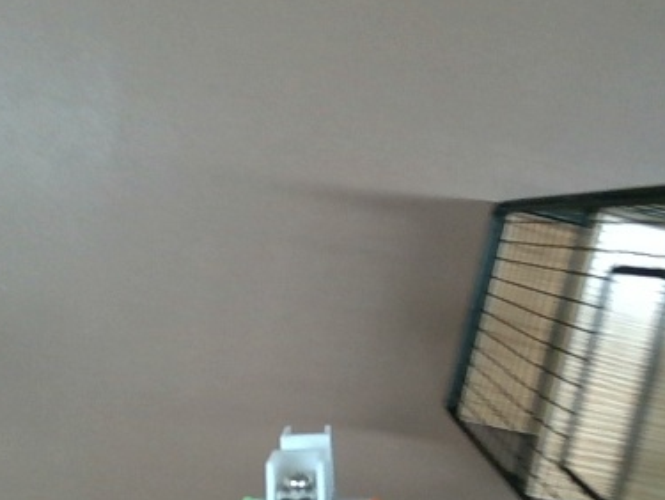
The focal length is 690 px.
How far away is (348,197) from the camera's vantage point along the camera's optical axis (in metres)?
0.488

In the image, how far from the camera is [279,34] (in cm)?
48.2

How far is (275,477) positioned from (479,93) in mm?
405

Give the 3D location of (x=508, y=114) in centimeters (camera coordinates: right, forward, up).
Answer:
(12.3, 48.9, 9.4)

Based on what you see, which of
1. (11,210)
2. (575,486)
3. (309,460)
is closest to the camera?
(309,460)

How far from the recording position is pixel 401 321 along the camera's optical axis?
49.2 cm

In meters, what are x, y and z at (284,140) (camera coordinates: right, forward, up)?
(-0.032, 0.485, 0.074)

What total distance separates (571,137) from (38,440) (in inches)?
17.24

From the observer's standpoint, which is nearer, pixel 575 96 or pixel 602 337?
pixel 602 337

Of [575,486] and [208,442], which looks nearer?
[575,486]

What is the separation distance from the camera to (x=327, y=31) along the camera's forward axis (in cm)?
48.2

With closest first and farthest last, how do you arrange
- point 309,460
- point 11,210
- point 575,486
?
point 309,460 → point 575,486 → point 11,210

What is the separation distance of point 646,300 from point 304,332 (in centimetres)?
23.5

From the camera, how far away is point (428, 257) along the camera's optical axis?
0.491 m

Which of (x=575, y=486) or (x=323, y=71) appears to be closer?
(x=575, y=486)

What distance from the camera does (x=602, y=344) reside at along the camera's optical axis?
1.121ft

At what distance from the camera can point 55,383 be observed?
48.6 centimetres

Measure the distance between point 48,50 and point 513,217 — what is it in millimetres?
332

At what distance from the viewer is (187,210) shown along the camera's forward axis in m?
0.484

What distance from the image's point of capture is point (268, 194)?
0.486 metres

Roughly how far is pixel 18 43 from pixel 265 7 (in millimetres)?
165

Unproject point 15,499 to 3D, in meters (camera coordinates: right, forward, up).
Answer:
(-0.231, 0.487, -0.181)

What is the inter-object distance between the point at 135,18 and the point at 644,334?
14.75 inches
